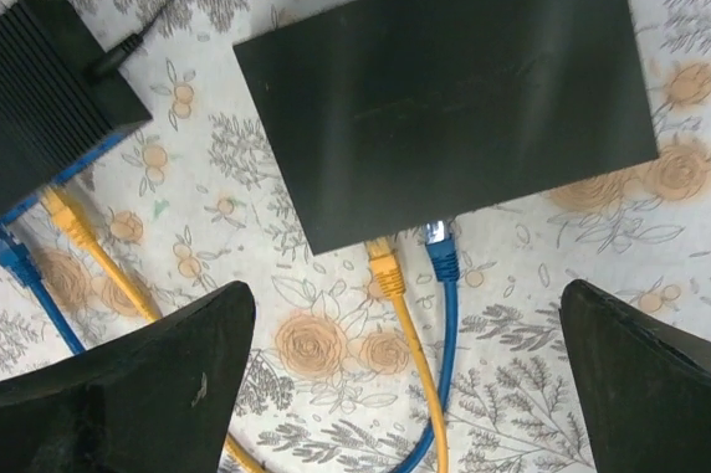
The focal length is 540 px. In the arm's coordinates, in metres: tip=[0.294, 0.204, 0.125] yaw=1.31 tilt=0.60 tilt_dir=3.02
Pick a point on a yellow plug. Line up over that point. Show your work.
Yellow plug: pixel (382, 260)
Spot straight below the gripper: (428, 209)
Gap right in the image ≈ -0.022 m
Gap up in the image ≈ -0.027 m
Image right, in the arm's axes = (cos(yaw), sin(yaw)) = (cos(1.31), sin(1.31)) = (0.258, 0.966)
Image up, in the arm's axes = (-sin(yaw), cos(yaw)) = (-0.966, 0.258)
Move = gap right × image right + gap up × image up = -0.022 × (0.258, 0.966) + (-0.027) × (-0.966, 0.258) = (0.020, -0.028) m
Goal = tip + move = (0.294, 0.204) + (0.020, -0.028) = (0.314, 0.176) m
Distance to move = √(0.020² + (-0.028)²) = 0.034 m
Lined up before the move (within 0.02 m)? 0.034 ≥ 0.02, so no
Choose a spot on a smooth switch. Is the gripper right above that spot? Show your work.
Smooth switch: pixel (449, 83)
Spot straight below the gripper: (428, 209)
Gap right in the image ≈ 0.008 m
Gap up in the image ≈ 0.054 m
Image right, in the arm's axes = (cos(yaw), sin(yaw)) = (cos(1.31), sin(1.31)) = (0.258, 0.966)
Image up, in the arm's axes = (-sin(yaw), cos(yaw)) = (-0.966, 0.258)
Move = gap right × image right + gap up × image up = 0.008 × (0.258, 0.966) + 0.054 × (-0.966, 0.258) = (-0.050, 0.022) m
Goal = tip + move = (0.294, 0.204) + (-0.050, 0.022) = (0.244, 0.226) m
Distance to move = √((-0.050)² + 0.022²) = 0.055 m
Lined up (within 0.02 m)? 0.055 ≥ 0.02, so no
